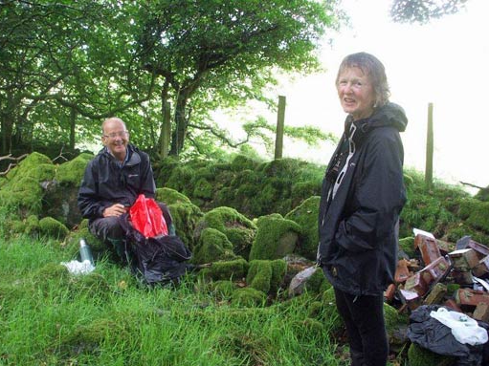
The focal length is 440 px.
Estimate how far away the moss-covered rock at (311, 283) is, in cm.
406.6
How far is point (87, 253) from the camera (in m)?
4.734
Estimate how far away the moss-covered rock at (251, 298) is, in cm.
397.5
